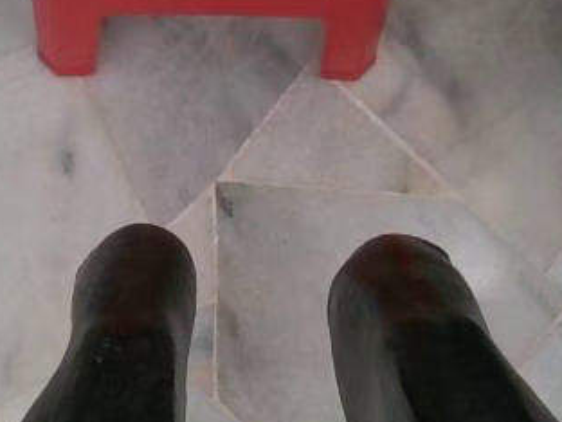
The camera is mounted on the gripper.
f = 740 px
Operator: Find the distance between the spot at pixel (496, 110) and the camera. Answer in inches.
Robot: 30.9 in
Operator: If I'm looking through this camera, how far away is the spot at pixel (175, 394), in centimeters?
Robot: 7.2 cm
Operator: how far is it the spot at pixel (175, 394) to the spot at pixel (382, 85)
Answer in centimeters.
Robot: 72.5 cm
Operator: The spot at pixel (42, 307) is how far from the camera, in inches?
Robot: 25.8 in
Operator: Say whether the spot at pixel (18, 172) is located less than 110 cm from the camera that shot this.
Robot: yes
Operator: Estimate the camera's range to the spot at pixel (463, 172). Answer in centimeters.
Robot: 75.7 cm
